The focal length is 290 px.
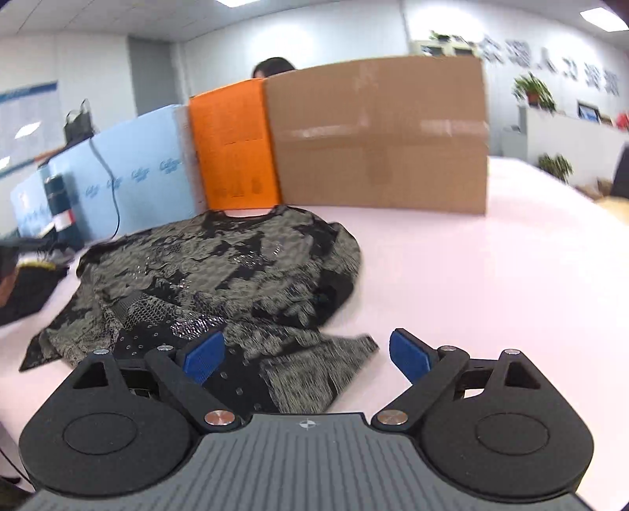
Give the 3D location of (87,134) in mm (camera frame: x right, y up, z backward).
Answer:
(-611, 354, -599)

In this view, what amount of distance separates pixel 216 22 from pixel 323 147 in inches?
167.24

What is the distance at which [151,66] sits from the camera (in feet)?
10.01

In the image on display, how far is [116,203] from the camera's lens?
0.61 metres

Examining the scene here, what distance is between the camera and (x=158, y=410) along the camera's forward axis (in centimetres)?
5.4

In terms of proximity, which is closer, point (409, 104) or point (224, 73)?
point (409, 104)

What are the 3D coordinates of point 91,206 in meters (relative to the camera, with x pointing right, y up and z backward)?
(-0.564, 0.141, -0.619)

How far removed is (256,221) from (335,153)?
0.631 ft

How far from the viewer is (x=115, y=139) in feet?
1.79

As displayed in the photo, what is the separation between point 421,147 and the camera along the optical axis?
16.97 inches

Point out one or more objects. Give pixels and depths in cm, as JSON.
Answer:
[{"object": "brown carton", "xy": [377, 133], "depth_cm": 45.3}, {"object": "pink table", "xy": [491, 282], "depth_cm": 27.6}]

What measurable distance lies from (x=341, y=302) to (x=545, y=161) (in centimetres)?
270.9

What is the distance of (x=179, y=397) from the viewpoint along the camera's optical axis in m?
0.06

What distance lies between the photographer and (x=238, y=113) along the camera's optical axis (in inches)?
20.89

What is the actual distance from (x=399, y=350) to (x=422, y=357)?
20 millimetres

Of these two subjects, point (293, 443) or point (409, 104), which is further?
point (409, 104)

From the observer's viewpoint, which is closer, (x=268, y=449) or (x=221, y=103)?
(x=268, y=449)

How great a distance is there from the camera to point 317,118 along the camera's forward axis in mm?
485
